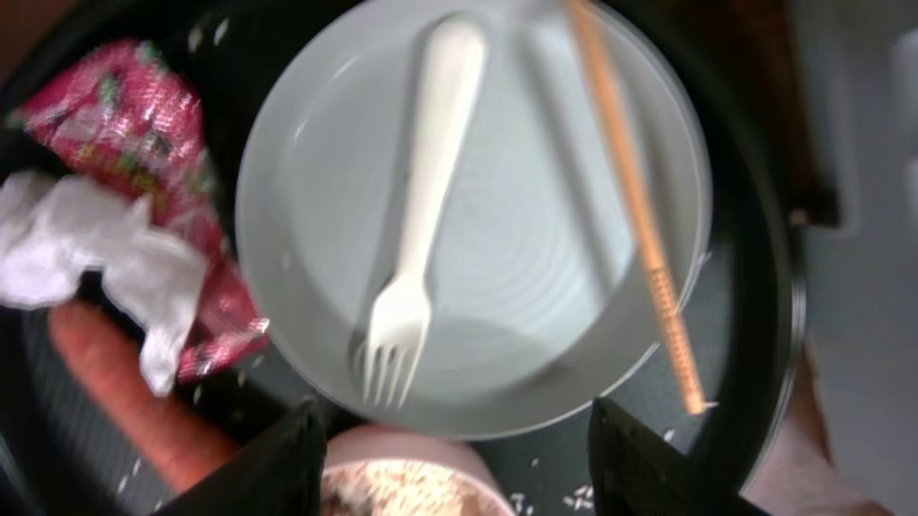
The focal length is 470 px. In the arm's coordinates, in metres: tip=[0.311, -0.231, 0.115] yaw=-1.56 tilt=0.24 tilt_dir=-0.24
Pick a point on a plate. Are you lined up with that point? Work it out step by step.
Plate: pixel (542, 330)
Spot straight below the gripper: (441, 276)
Gap right in the picture: about 0.047 m
Gap up in the picture: about -0.027 m
Picture right, in the arm's axes = (cos(yaw), sin(yaw)) = (cos(-1.56), sin(-1.56)) = (0.011, -1.000)
Picture up, in the arm's axes = (-sin(yaw), cos(yaw)) = (1.000, 0.011)
Move = gap right * picture right + gap up * picture up = 0.047 * (0.011, -1.000) + (-0.027) * (1.000, 0.011) = (-0.026, -0.047) m
Goal = tip + move = (0.311, -0.231) + (-0.026, -0.047) = (0.285, -0.278) m
Distance to move = sqrt((-0.026)^2 + (-0.047)^2) = 0.054 m
Lined up (within 0.02 m)? 0.054 >= 0.02, so no
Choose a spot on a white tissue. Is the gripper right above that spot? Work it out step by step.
White tissue: pixel (75, 230)
Spot straight below the gripper: (441, 276)
Gap right in the picture: about -0.137 m
Gap up in the picture: about 0.025 m
Picture right, in the arm's axes = (cos(yaw), sin(yaw)) = (cos(-1.56), sin(-1.56)) = (0.011, -1.000)
Picture up, in the arm's axes = (-sin(yaw), cos(yaw)) = (1.000, 0.011)
Move = gap right * picture right + gap up * picture up = -0.137 * (0.011, -1.000) + 0.025 * (1.000, 0.011) = (0.023, 0.137) m
Goal = tip + move = (0.311, -0.231) + (0.023, 0.137) = (0.334, -0.094) m
Distance to move = sqrt(0.023^2 + 0.137^2) = 0.139 m
Lined up (within 0.02 m)? 0.139 >= 0.02, so no
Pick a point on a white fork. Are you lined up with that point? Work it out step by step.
White fork: pixel (456, 49)
Spot straight below the gripper: (441, 276)
Gap right in the picture: about 0.005 m
Gap up in the picture: about 0.094 m
Picture right, in the arm's axes = (cos(yaw), sin(yaw)) = (cos(-1.56), sin(-1.56)) = (0.011, -1.000)
Picture up, in the arm's axes = (-sin(yaw), cos(yaw)) = (1.000, 0.011)
Move = gap right * picture right + gap up * picture up = 0.005 * (0.011, -1.000) + 0.094 * (1.000, 0.011) = (0.094, -0.004) m
Goal = tip + move = (0.311, -0.231) + (0.094, -0.004) = (0.405, -0.235) m
Distance to move = sqrt(0.094^2 + (-0.004)^2) = 0.094 m
Lined up (within 0.02 m)? 0.094 >= 0.02, so no
